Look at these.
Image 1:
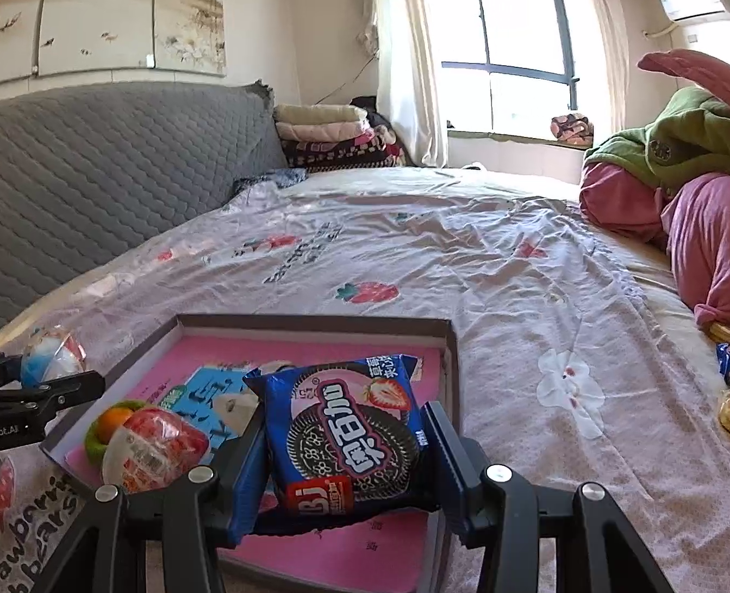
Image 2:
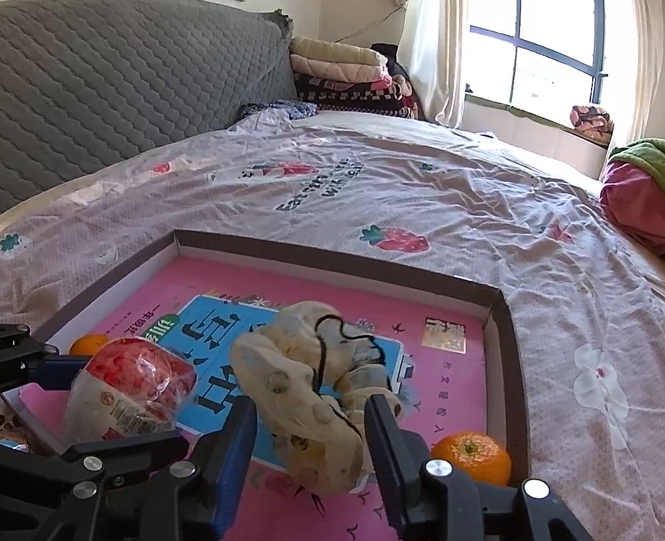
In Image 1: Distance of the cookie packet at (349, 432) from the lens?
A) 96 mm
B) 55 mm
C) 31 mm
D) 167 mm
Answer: A)
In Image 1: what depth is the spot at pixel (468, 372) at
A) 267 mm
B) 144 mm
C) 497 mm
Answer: A)
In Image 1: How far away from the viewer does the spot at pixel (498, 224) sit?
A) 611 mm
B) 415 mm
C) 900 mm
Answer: A)
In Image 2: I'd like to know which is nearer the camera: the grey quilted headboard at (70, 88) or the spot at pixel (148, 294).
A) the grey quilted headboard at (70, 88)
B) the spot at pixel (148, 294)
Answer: B)
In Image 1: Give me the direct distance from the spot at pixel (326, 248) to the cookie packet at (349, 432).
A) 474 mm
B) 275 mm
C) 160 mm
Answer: A)
